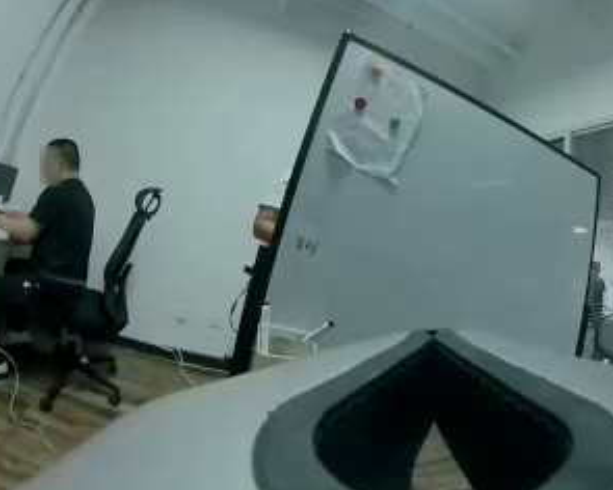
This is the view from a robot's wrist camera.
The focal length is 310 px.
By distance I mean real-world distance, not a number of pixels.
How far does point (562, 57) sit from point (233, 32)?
2.837 metres.
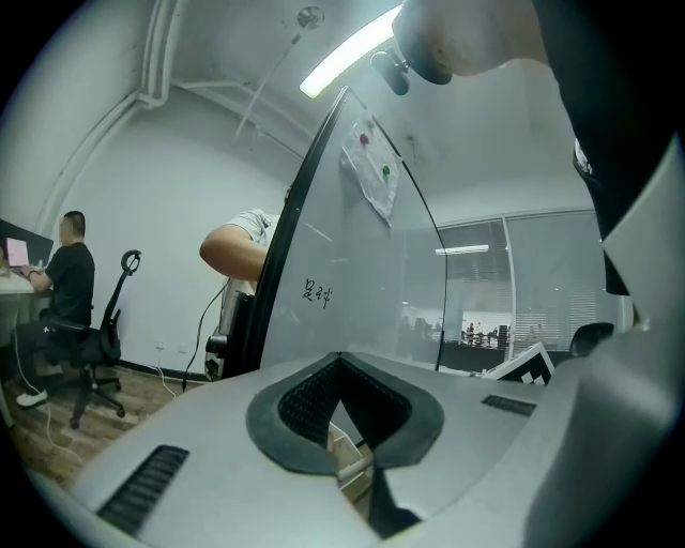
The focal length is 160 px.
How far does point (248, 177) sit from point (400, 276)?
2.219 metres.
